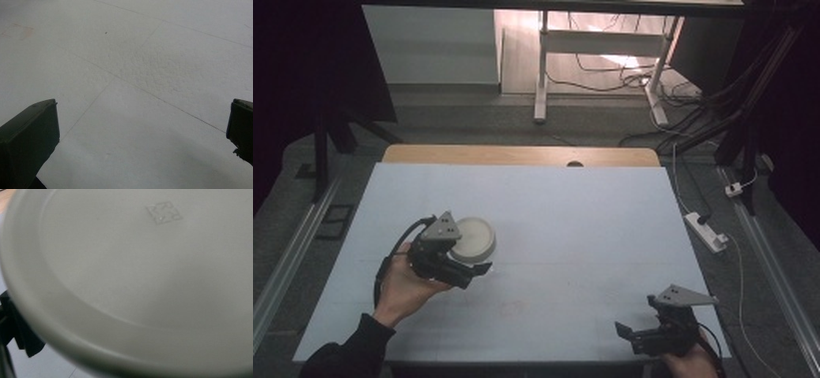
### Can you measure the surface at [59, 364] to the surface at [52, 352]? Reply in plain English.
The segment joining the surface at [59, 364] and the surface at [52, 352] has a length of 0.7 inches.

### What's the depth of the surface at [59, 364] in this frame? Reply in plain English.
The distance from the camera to the surface at [59, 364] is 7.6 inches.

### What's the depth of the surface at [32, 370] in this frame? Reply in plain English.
In camera coordinates, the surface at [32, 370] has a depth of 7.5 inches.

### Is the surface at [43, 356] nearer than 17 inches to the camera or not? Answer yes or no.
yes

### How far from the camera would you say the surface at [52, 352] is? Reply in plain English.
The distance between the lens and the surface at [52, 352] is 7.9 inches.

